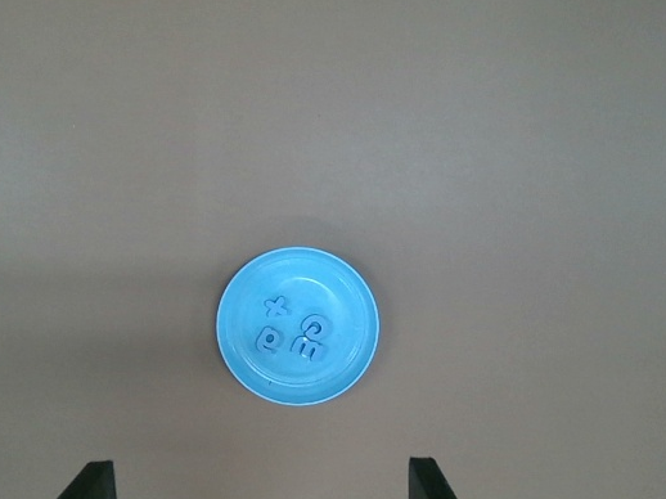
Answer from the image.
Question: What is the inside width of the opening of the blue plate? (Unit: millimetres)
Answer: 184 millimetres

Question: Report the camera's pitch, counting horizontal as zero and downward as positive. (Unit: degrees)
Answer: 85 deg

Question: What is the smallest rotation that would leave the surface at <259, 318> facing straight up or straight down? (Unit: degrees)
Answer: 3 deg

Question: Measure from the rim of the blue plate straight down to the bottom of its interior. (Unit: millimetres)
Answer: 18 millimetres

